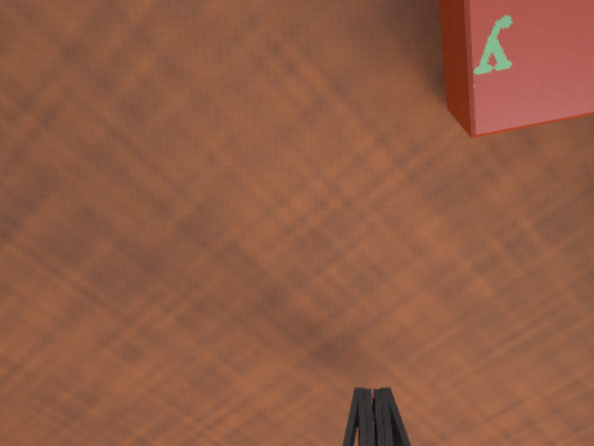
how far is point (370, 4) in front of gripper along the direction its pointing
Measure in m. 0.011 m
